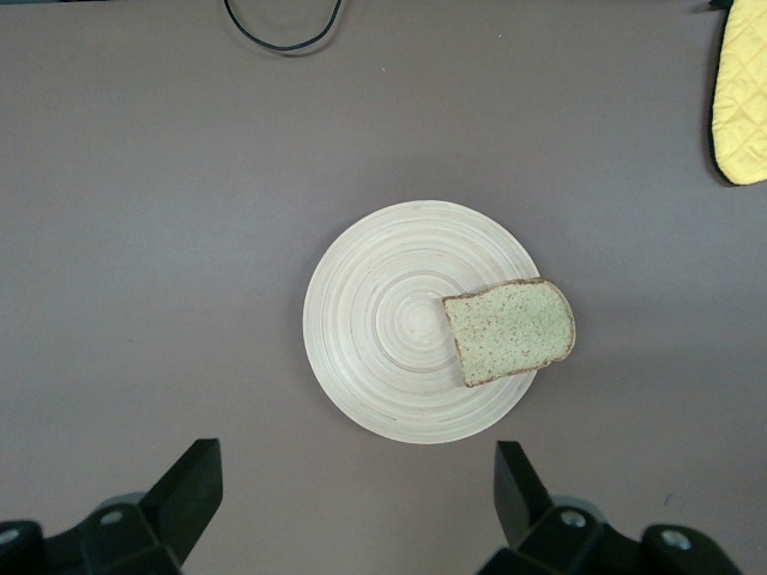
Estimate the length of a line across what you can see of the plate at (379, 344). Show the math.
Physical span: about 30.3 cm
Opposite edges: (416, 442), (422, 202)
Span in pixels = sqrt((422 - 416)^2 + (442 - 202)^2) = 240 px
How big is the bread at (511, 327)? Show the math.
Physical span: about 14.0 cm
Opposite edges: (456, 342), (570, 311)
Span in pixels = sqrt((570 - 456)^2 + (342 - 311)^2) = 118 px
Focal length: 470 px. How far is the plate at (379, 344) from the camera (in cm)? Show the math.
Depth = focal length * physical span / span in pixels = 470 * 30.3 / 240 = 59.3 cm
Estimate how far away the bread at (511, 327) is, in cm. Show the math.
Depth = focal length * physical span / span in pixels = 470 * 14.0 / 118 = 55.8 cm
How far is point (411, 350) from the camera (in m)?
0.604
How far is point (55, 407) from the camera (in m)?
0.625
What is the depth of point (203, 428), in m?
0.624
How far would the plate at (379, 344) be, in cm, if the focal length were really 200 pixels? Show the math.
Depth = focal length * physical span / span in pixels = 200 * 30.3 / 240 = 25.2 cm
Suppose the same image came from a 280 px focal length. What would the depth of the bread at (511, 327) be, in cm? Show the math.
Depth = focal length * physical span / span in pixels = 280 * 14.0 / 118 = 33.2 cm
